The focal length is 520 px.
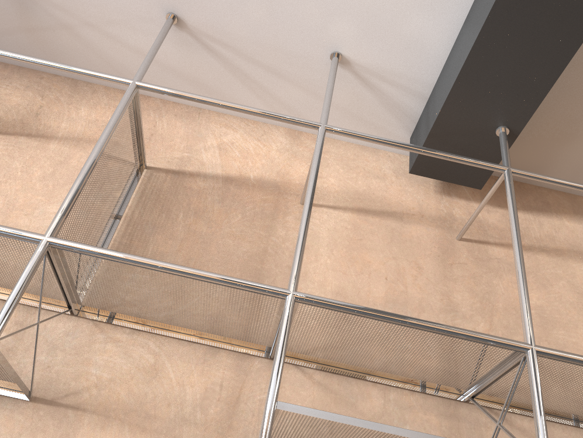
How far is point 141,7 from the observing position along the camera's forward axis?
1.72 metres

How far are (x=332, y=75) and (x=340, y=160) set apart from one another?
394 mm

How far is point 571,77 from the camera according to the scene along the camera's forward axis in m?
1.67

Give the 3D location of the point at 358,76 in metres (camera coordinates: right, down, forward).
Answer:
(0.23, -0.49, 1.79)

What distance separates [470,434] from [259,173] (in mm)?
1067

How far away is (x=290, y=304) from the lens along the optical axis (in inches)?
45.3

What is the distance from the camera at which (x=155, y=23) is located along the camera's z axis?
176 cm

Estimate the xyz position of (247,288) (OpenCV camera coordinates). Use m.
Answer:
(-0.10, 0.16, 1.17)

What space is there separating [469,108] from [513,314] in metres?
0.67

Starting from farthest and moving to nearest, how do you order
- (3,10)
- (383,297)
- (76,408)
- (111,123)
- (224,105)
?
(3,10), (383,297), (224,105), (111,123), (76,408)

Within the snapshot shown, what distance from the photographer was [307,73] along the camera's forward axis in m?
1.82

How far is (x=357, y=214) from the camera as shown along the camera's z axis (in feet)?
5.99

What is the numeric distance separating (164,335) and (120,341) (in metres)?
0.12

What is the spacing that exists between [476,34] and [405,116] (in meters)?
0.50

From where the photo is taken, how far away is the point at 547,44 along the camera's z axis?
1.40 metres

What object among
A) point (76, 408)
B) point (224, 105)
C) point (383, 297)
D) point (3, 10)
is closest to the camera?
point (76, 408)

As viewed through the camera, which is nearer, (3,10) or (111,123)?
(111,123)

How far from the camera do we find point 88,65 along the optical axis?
1.95 m

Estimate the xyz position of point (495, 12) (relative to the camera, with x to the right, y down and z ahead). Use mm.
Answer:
(533, -540, 1354)

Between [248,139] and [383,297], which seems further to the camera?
[248,139]

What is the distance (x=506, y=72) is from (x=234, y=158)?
0.94 meters

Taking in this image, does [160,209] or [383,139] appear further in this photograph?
[160,209]

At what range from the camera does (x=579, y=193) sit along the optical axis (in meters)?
2.05
